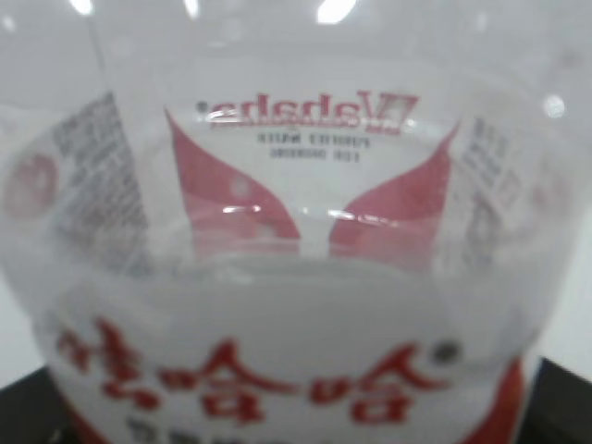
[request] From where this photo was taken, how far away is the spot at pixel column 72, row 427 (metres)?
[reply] 0.058 m
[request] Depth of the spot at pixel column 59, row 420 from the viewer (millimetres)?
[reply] 60 mm
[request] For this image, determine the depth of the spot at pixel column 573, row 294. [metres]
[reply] 0.257 m
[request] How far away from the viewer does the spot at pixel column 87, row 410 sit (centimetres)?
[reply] 6.4 cm
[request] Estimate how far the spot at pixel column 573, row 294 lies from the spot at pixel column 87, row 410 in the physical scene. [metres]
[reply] 0.267 m
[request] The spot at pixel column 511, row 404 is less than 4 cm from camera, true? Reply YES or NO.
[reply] NO
